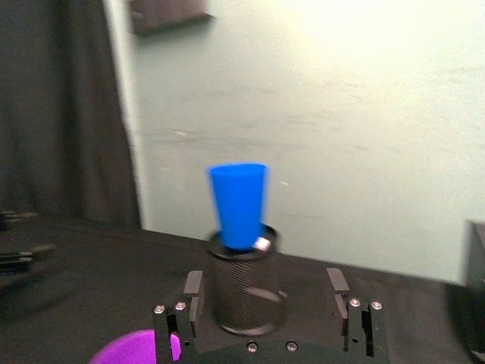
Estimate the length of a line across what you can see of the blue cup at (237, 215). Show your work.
True size: about 9.8 cm
Edge pixels: (237, 164), (237, 249)
Size in the image = 249 - 164 = 85 px
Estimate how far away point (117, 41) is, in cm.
90.9
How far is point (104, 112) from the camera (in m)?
0.90
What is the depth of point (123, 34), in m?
0.91
